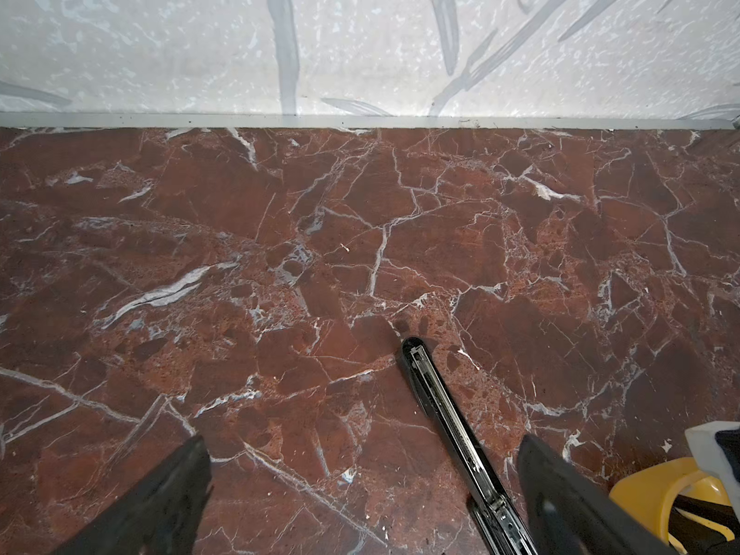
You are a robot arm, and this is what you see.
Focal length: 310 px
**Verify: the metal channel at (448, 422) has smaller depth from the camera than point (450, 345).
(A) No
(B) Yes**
B

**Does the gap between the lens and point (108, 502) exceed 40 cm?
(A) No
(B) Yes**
A

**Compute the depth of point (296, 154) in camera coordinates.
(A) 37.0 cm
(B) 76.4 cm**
A

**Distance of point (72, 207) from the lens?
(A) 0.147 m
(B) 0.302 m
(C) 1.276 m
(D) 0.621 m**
B

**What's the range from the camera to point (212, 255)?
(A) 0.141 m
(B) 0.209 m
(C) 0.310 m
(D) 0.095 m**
C

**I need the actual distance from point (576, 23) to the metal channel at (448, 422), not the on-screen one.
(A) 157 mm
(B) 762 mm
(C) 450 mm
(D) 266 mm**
C

